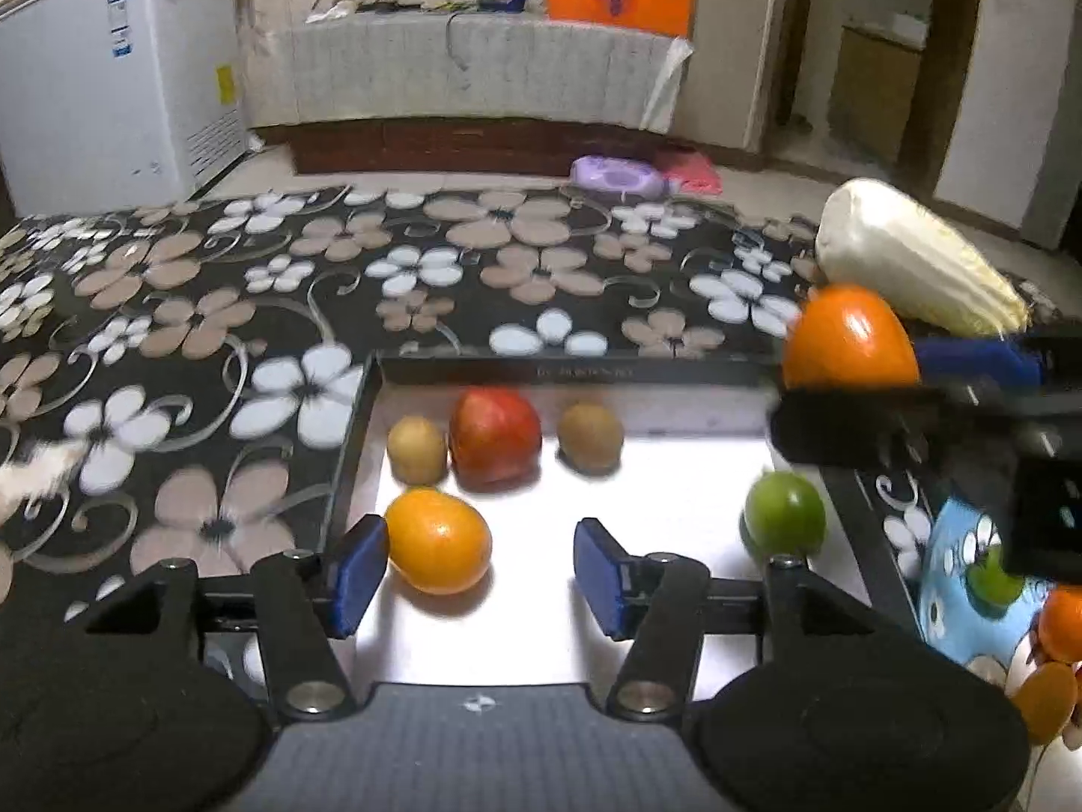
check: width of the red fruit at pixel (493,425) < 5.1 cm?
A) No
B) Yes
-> B) Yes
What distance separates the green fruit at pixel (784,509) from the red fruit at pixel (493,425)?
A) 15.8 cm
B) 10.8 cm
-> B) 10.8 cm
